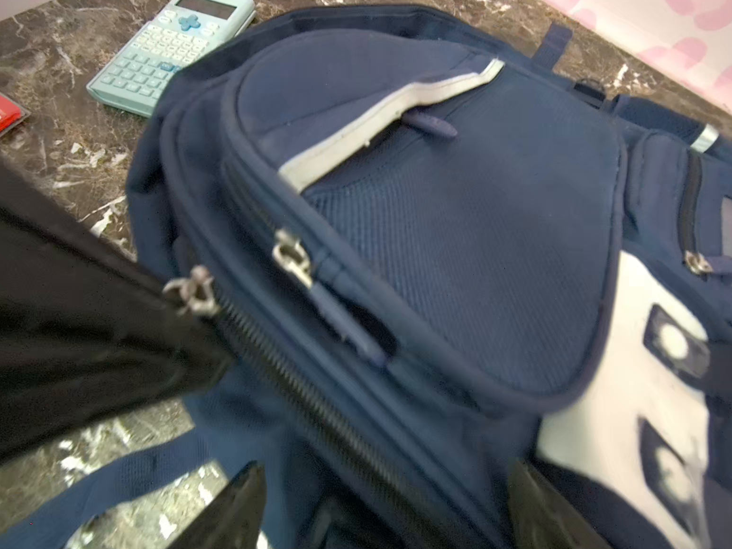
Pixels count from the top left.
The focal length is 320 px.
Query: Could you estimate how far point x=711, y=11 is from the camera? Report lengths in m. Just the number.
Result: 0.304
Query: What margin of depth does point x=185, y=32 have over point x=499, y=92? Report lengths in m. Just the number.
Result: 0.134
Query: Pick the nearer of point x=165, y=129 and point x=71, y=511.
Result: point x=165, y=129
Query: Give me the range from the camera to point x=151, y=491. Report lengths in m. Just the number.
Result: 0.191
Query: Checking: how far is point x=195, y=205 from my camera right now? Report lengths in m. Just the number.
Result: 0.102
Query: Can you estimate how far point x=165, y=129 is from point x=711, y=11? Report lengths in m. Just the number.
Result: 0.505
